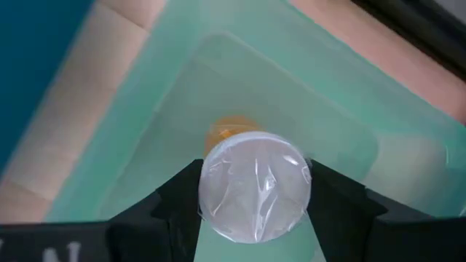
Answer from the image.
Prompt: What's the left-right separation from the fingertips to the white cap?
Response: Close to 0.2 centimetres to the left.

